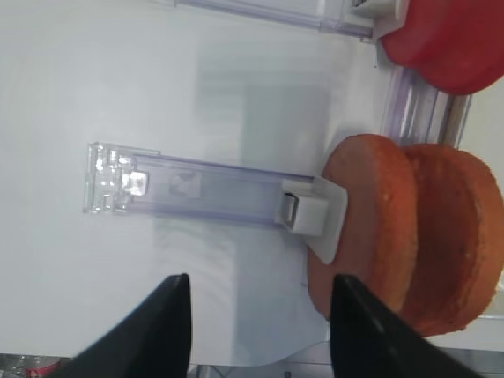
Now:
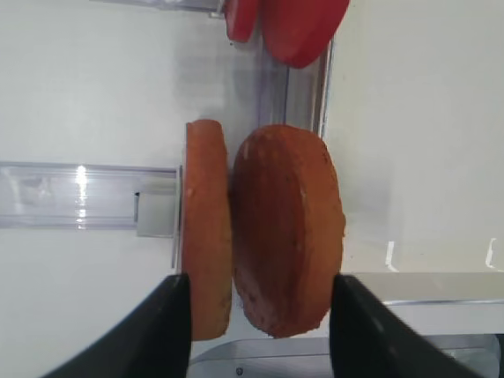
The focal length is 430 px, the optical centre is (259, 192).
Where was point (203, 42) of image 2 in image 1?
[350, 65]
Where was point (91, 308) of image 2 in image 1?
[218, 295]
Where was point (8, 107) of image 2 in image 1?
[178, 108]
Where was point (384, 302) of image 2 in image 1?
[487, 318]
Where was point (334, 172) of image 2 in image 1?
[499, 191]
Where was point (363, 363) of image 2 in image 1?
on the gripper
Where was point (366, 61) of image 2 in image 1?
[491, 93]
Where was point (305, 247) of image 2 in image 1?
[476, 255]
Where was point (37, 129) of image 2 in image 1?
[199, 130]
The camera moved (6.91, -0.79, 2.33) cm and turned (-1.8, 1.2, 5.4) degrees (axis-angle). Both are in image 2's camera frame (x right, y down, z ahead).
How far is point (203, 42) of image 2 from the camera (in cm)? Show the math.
Match in image 1: (350, 65)
Lens distortion: small
Without the rotation = (350, 65) rotated by (1.8, -1.2, -5.4) degrees = (328, 43)
Disparity in x = 328 - 203 = 125 px
Pixels from centre = 328 - 259 = 69 px
Depth = (focal length * move right - pixels from centre * move ahead) / disparity = (430 * 6.91 - 69 * 2.33) / 125 = (2971.3 - 160.77) / 125 = 2810.53 / 125 = 22.5 cm
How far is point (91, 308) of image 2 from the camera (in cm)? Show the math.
Match in image 1: (218, 295)
Lens distortion: small
Without the rotation = (218, 295) rotated by (1.8, -1.2, -5.4) degrees = (218, 285)
Disparity in x = 218 - 91 = 127 px
Pixels from centre = 218 - 259 = -41 px
Depth = (focal length * move right - pixels from centre * move ahead) / disparity = (430 * 6.91 - (-41) * 2.33) / 127 = (2971.3 - (-95.53)) / 127 = 3066.83 / 127 = 24.1 cm
